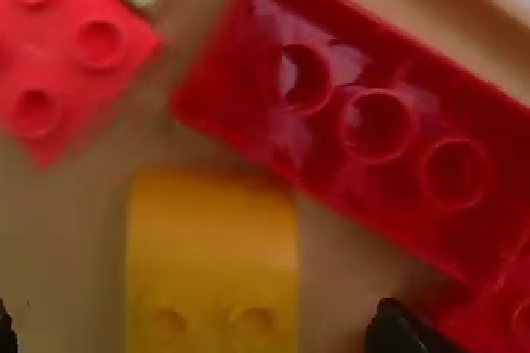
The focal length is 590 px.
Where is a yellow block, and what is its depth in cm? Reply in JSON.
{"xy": [211, 247], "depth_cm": 10.7}
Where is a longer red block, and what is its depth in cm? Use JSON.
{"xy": [403, 141], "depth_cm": 10.1}
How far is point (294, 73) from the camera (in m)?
0.104
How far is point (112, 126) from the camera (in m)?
0.126
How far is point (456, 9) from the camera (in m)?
0.119
